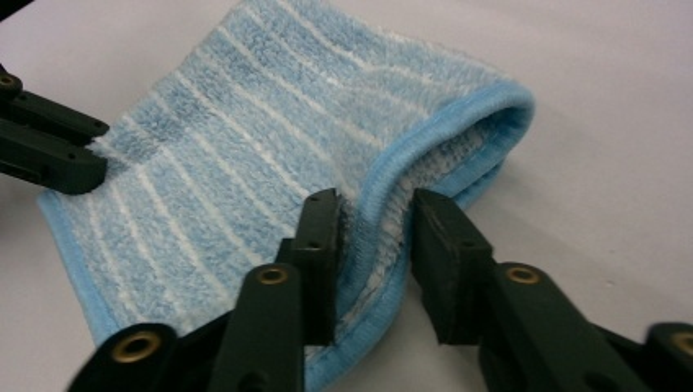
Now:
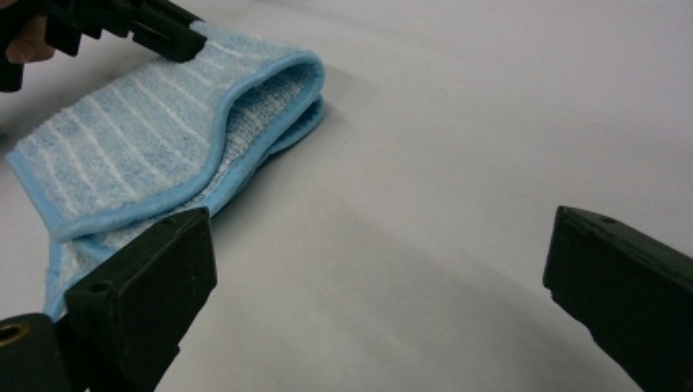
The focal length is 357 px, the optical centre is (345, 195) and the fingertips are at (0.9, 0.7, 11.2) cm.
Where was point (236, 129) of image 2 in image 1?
[387, 210]
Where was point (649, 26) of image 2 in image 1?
out of view
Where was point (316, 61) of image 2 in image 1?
[531, 104]
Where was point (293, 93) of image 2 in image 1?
[468, 146]
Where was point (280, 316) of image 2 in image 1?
out of view
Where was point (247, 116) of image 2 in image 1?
[401, 185]
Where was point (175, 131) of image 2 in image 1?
[277, 188]
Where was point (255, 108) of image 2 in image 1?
[412, 171]
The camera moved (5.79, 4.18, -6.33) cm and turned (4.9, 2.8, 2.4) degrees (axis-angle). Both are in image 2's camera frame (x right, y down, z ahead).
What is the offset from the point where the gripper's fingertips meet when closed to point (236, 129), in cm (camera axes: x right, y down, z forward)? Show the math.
In image 1: (387, 210)
Lens distortion: small
Corrected for the turn = (387, 210) rotated by (-4.9, -2.8, -2.4) degrees = (371, 239)
Parallax in x = 371 − 236 = 135 px
Pixels from centre = 371 − 345 = 26 px
Depth = (focal length × move right − pixels from centre × move ahead) / parallax = (357 × 5.79 − 26 × (-6.33)) / 135 = (2067.03 − (-164.58)) / 135 = 2231.61 / 135 = 16.5 cm
Right of the camera = (x − centre x) × depth / focal length = (236 − 345) × 16.5 / 357 = -5.0 cm
Down from the camera = (y − centre y) × depth / focal length = (129 − 195) × 16.5 / 357 = -3.1 cm
From the fingertips = (right, down, depth) − fingertips = (-5.0, -3.1, 16.5) − (0.9, 0.7, 11.2) = (-5.9, -3.8, 5.3) cm
Between the fingers? no
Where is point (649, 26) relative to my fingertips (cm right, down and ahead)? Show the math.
In image 1: out of view, so can't triangulate
Depth by eye ≈ 17.1 cm
Right of the camera ≈ 14.7 cm
Down from the camera ≈ -8.2 cm
From the fingertips = (right, down, depth) − fingertips = (14.7, -8.2, 17.1) − (0.9, 0.7, 11.2) = (13.8, -8.9, 5.9) cm
Between the fingers? no
